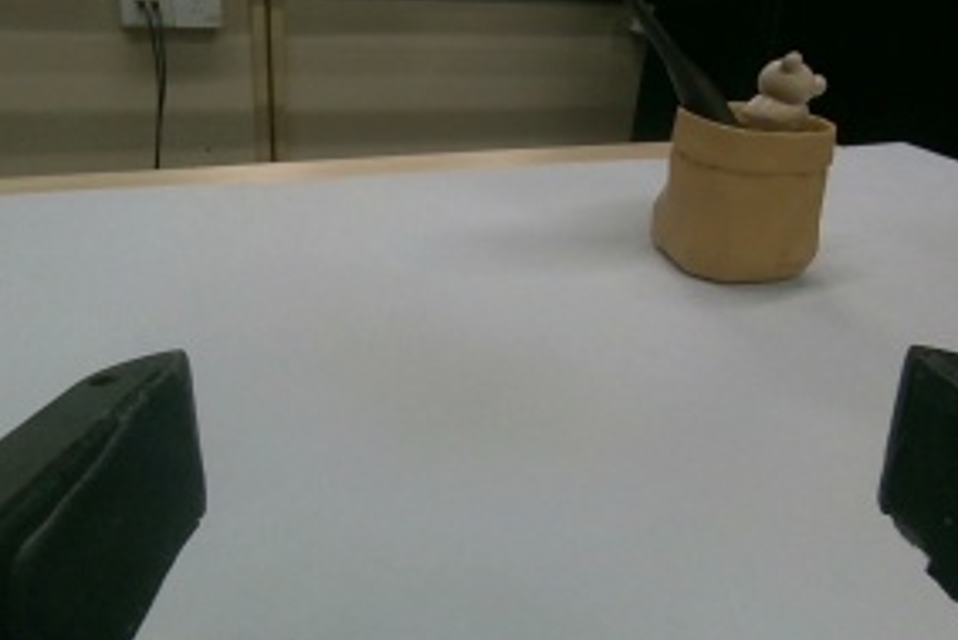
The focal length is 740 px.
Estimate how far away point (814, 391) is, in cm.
29.4
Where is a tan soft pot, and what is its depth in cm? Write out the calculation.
Pixel: (739, 204)
Endpoints: (665, 193), (821, 201)
Apparent size = √((821 - 665)² + (201 - 193)²) = 156 px
True size ≈ 7.5 cm
Depth = focal length × true size / apparent size = 740 × 7.5 / 156 = 35.6 cm
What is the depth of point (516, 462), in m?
0.241
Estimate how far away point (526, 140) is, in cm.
180.4
